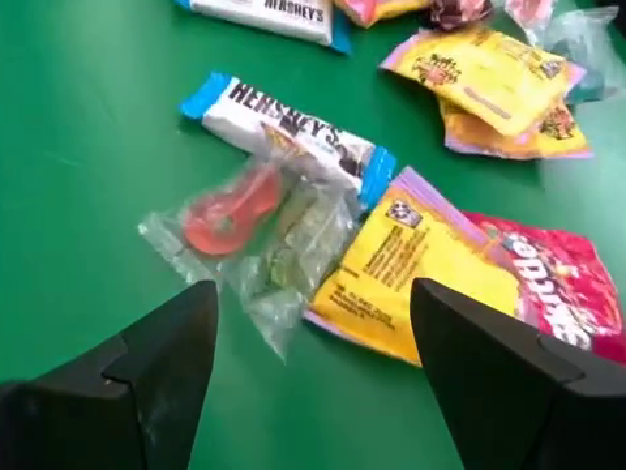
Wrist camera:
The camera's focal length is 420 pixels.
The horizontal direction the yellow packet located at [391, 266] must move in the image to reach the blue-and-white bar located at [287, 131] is left.
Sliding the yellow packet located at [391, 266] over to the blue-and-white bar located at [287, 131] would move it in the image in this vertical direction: up.
